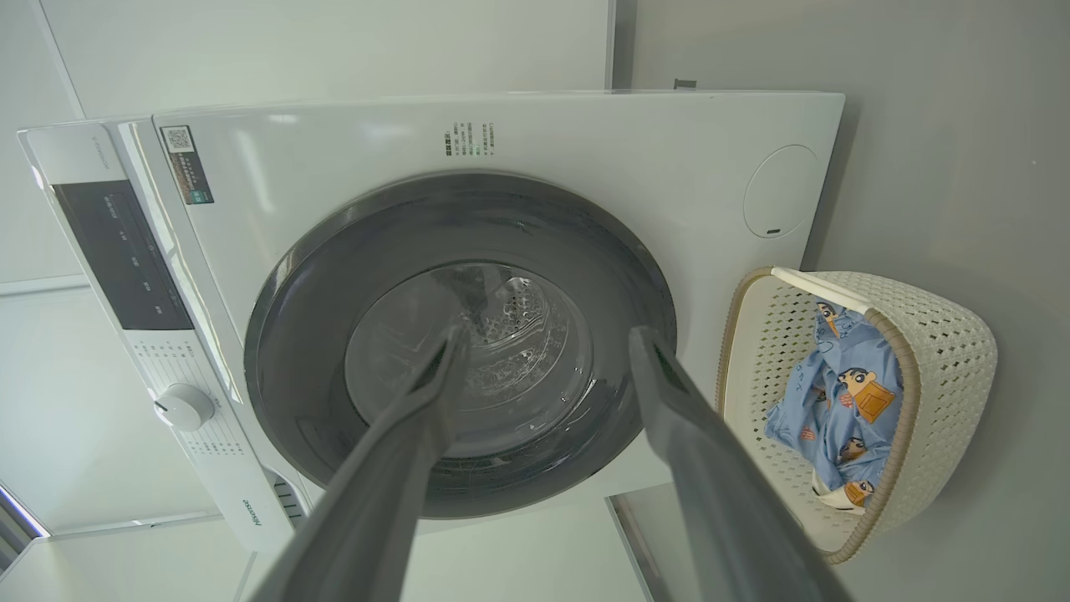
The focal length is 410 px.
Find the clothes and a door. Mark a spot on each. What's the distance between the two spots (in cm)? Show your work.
Clothes: pixel (835, 402), depth ≈ 42.1 cm
Door: pixel (309, 334), depth ≈ 39.0 cm
Difference across the image ≈ 53.1 cm
Depth difference = 42.1 - 39.0 = 3.1 cm
Distance = √(difference across the image² + depth difference²) = √(53.1² + 3.1²) = 53.2 cm
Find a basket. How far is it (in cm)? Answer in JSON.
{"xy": [954, 350], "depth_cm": 30.6}
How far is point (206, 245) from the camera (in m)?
0.351
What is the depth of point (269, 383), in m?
0.393
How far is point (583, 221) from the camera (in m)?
0.368
